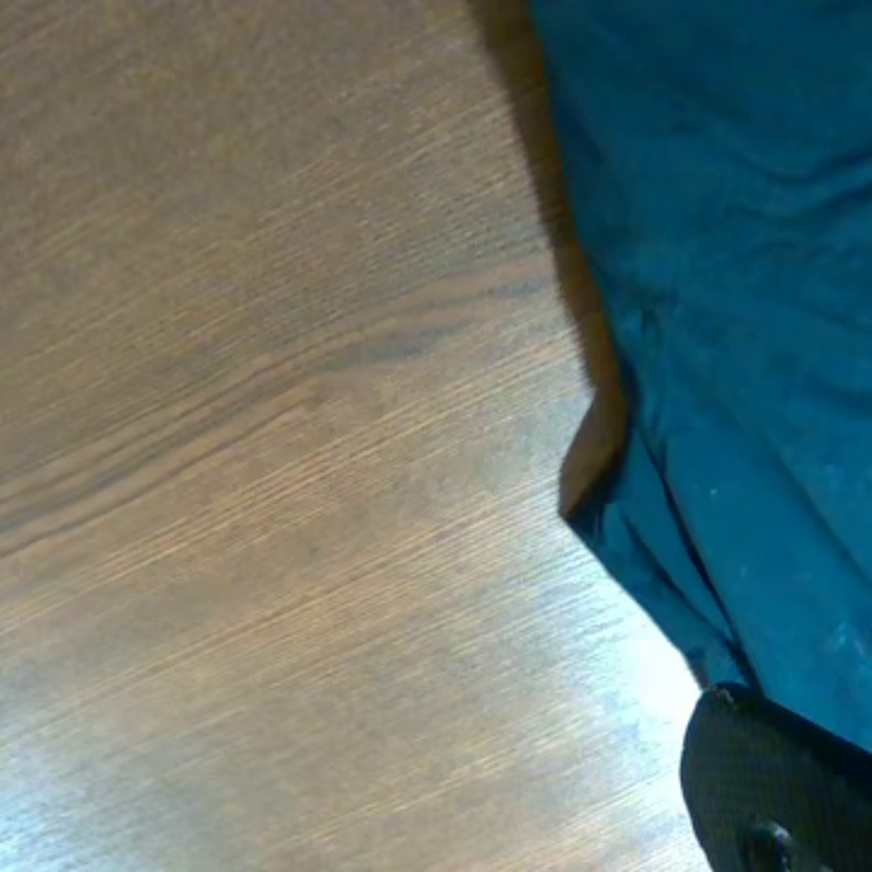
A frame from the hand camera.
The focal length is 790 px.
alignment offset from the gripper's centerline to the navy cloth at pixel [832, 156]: Right 17.2 cm, then up 4.7 cm.
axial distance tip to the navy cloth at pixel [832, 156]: 20.9 cm.
